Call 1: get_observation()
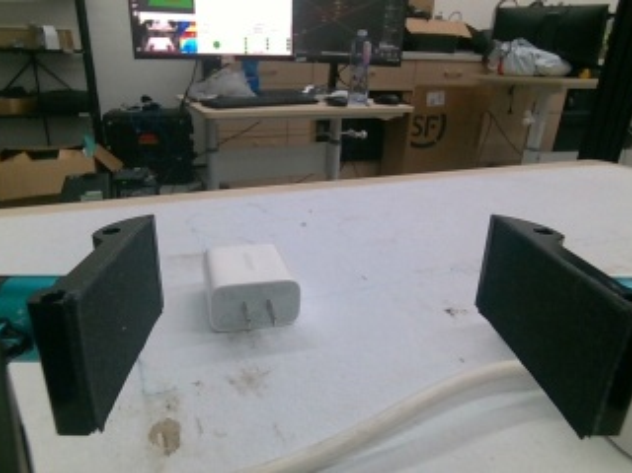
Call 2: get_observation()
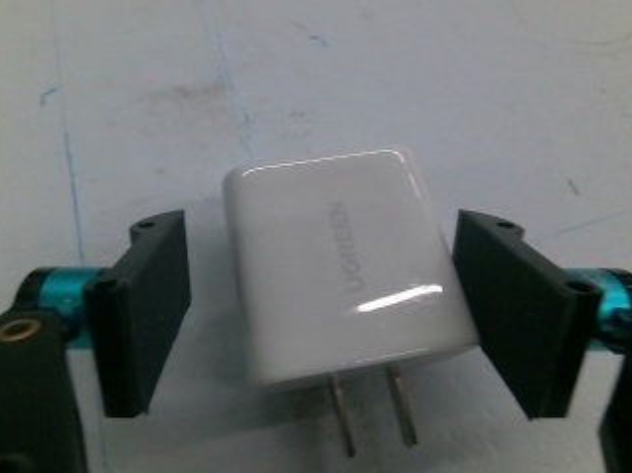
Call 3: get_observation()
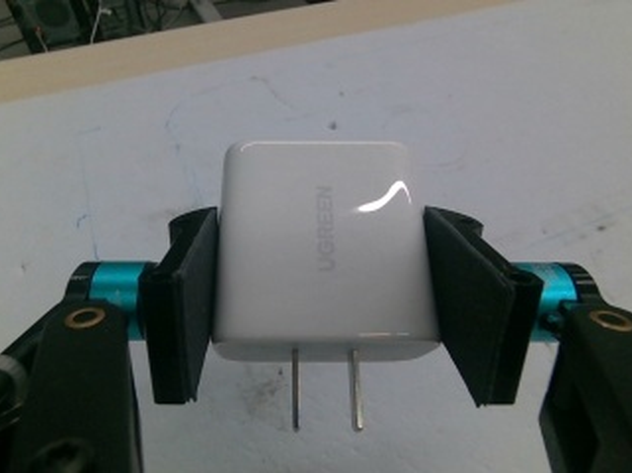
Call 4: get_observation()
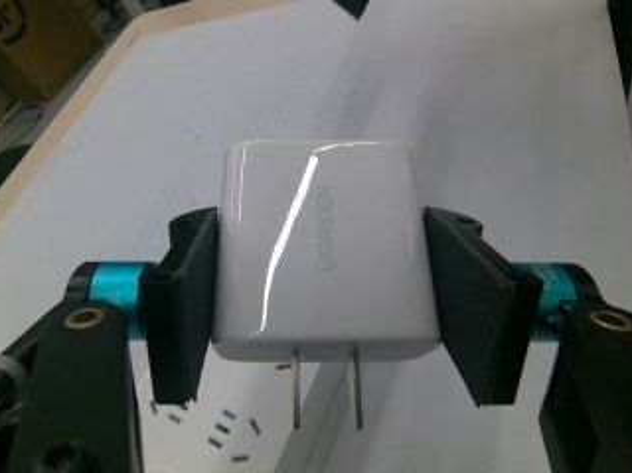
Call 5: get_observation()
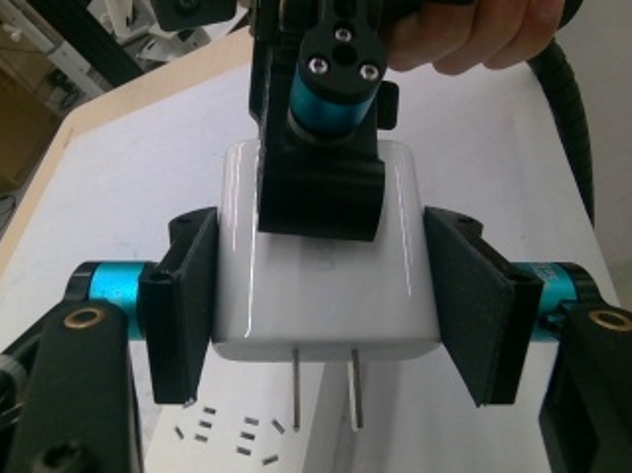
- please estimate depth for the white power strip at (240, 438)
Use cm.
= 19.2
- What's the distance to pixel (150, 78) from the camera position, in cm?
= 55.0
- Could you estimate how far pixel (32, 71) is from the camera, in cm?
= 242.1
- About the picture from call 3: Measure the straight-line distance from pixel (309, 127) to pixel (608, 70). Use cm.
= 22.3
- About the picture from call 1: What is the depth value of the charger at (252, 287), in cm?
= 21.2
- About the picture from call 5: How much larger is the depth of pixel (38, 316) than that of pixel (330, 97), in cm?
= 27.3
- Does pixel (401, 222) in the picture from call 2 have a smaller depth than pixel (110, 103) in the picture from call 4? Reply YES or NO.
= YES.
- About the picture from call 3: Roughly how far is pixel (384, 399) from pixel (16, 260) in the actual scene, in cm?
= 17.4
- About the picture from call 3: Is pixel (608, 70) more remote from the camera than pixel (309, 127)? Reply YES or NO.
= YES.
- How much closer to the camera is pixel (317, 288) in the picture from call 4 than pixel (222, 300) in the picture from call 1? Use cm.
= 13.0
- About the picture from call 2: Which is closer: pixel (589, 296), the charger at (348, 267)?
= pixel (589, 296)
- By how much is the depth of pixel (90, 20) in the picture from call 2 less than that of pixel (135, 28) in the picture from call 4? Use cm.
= 47.8
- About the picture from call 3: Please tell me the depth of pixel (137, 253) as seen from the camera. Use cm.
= 19.5
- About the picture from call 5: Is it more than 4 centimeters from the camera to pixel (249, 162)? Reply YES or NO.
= YES.
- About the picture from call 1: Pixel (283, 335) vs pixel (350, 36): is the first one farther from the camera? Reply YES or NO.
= NO.
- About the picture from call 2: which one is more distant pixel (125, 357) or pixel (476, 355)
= pixel (476, 355)
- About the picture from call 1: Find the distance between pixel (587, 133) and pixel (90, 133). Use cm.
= 278.8
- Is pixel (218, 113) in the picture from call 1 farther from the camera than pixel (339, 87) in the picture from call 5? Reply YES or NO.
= YES.
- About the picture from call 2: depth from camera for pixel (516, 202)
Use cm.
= 13.1
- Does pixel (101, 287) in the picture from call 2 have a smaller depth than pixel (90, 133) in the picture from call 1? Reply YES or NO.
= YES.
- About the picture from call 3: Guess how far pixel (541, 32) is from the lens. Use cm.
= 34.2
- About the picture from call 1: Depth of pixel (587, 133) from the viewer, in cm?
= 148.0
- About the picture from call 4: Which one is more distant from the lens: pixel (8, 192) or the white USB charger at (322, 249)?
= pixel (8, 192)
